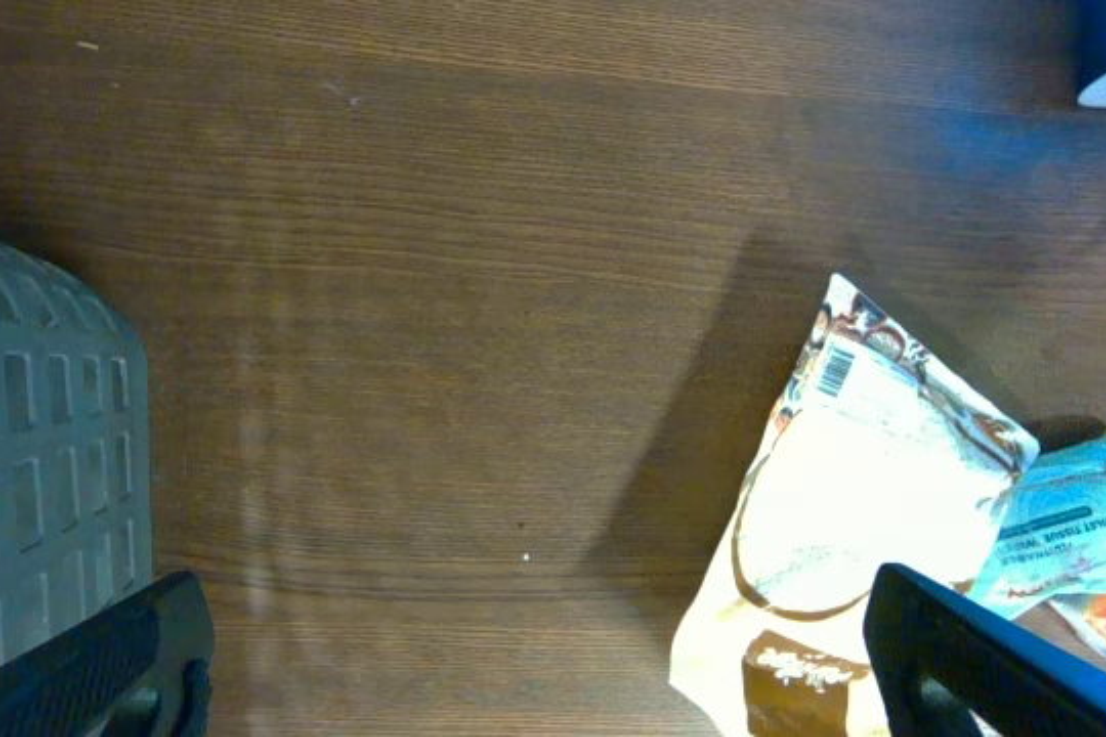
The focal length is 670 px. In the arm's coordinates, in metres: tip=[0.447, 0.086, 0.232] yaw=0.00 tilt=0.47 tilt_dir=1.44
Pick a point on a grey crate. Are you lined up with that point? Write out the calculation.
Grey crate: pixel (15, 357)
Where the gripper would land: (508, 439)
Gap right in the image ≈ -0.162 m
Gap up in the image ≈ 0.036 m
Image right, in the arm's axes = (cos(yaw), sin(yaw)) = (cos(0.00), sin(0.00)) = (1.000, 0.000)
Image up, in the arm's axes = (-sin(yaw), cos(yaw)) = (0.000, 1.000)
Move = gap right × image right + gap up × image up = -0.162 × (1.000, 0.000) + 0.036 × (0.000, 1.000) = (-0.162, 0.036) m
Goal = tip + move = (0.447, 0.086) + (-0.162, 0.036) = (0.285, 0.122) m
Distance to move = √((-0.162)² + 0.036²) = 0.166 m
Lined up (within 0.02 m)? 0.166 ≥ 0.02, so no
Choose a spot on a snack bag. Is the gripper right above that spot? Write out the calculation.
Snack bag: pixel (894, 459)
Where the gripper would land: (508, 439)
Gap right in the image ≈ 0.183 m
Gap up in the image ≈ -0.006 m
Image right, in the arm's axes = (cos(yaw), sin(yaw)) = (cos(0.00), sin(0.00)) = (1.000, 0.000)
Image up, in the arm's axes = (-sin(yaw), cos(yaw)) = (0.000, 1.000)
Move = gap right × image right + gap up × image up = 0.183 × (1.000, 0.000) + (-0.006) × (0.000, 1.000) = (0.183, -0.006) m
Goal = tip + move = (0.447, 0.086) + (0.183, -0.006) = (0.630, 0.080) m
Distance to move = √(0.183² + (-0.006)²) = 0.183 m
Lined up (within 0.02 m)? 0.183 ≥ 0.02, so no
